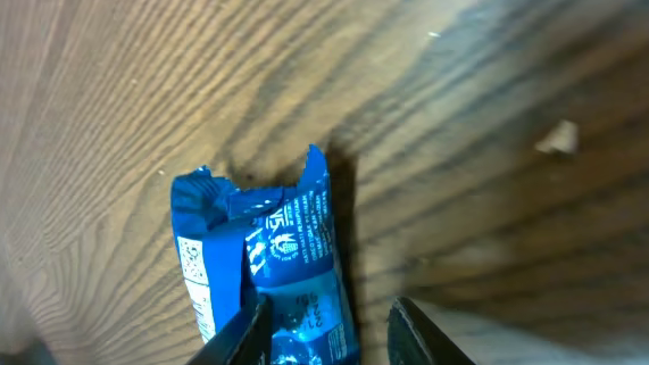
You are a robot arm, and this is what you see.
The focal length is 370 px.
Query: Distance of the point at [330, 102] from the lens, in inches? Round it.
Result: 4 inches.
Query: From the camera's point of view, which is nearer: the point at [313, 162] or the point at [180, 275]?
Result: The point at [313, 162].
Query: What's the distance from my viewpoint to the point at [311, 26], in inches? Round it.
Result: 4 inches.
